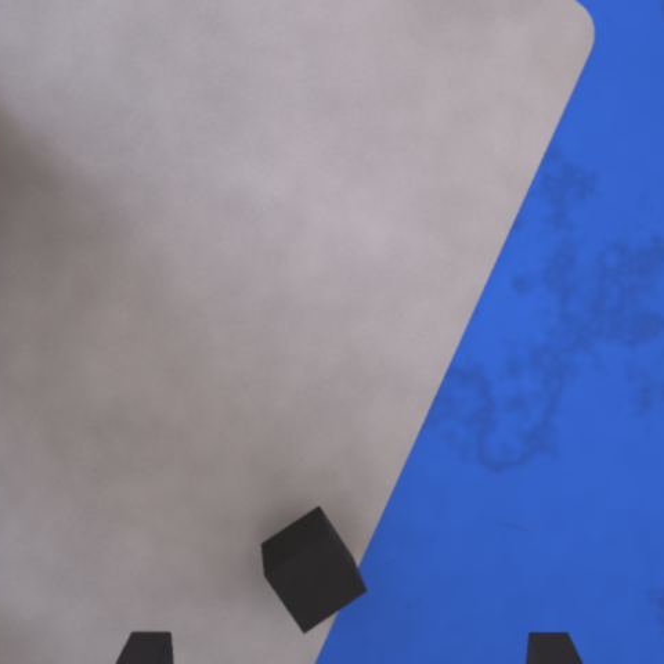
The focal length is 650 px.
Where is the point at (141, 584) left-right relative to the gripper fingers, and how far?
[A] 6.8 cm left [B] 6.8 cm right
[A]
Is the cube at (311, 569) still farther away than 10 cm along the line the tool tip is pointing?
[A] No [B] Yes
[A]
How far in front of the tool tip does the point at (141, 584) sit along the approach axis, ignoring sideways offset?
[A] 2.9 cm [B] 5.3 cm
[B]
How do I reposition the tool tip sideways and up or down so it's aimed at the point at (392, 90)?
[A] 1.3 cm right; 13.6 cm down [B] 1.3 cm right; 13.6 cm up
[B]
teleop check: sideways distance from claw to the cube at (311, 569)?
1.2 cm left
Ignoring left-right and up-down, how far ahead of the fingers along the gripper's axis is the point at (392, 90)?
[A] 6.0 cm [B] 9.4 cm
[B]
